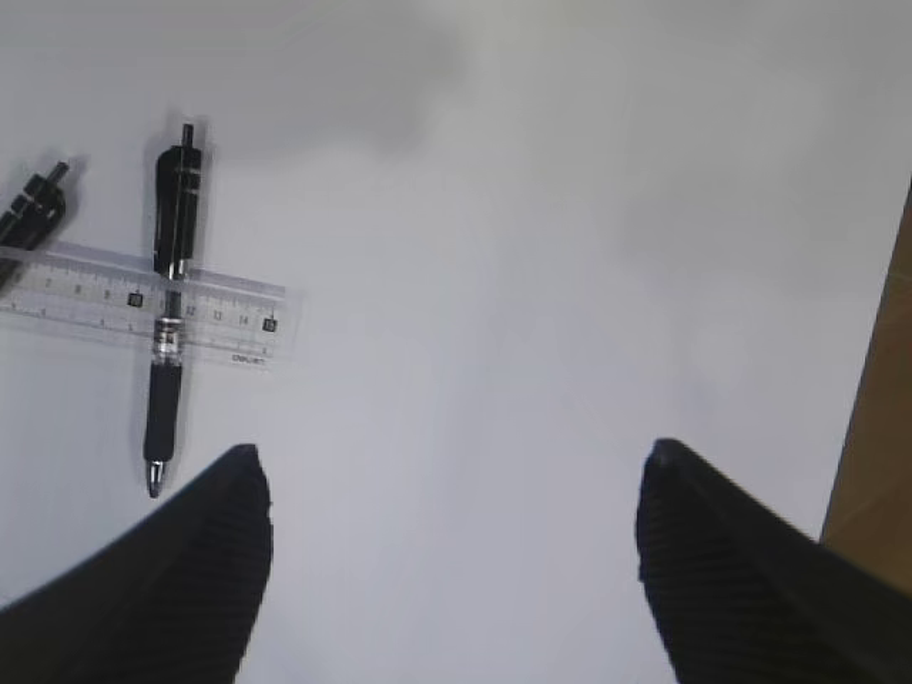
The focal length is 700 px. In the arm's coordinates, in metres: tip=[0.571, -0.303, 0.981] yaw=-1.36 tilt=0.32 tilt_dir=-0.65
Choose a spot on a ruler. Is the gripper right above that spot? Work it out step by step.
Ruler: pixel (141, 301)
Going straight down, the gripper lands at: (334, 282)
Offset right in the picture ~ -0.074 m
Offset up in the picture ~ -0.004 m
Picture right, in the arm's axes = (cos(yaw), sin(yaw)) = (cos(-1.36), sin(-1.36)) = (0.209, -0.978)
Picture up, in the arm's axes = (-sin(yaw), cos(yaw)) = (0.978, 0.209)
Move = offset right * picture right + offset up * picture up = -0.074 * (0.209, -0.978) + (-0.004) * (0.978, 0.209) = (-0.019, 0.072) m
Goal = tip + move = (0.571, -0.303) + (-0.019, 0.072) = (0.552, -0.231) m
Distance to move = sqrt((-0.019)**2 + 0.072**2) = 0.074 m
Lined up (within 0.02 m)? 0.074 >= 0.02, so no
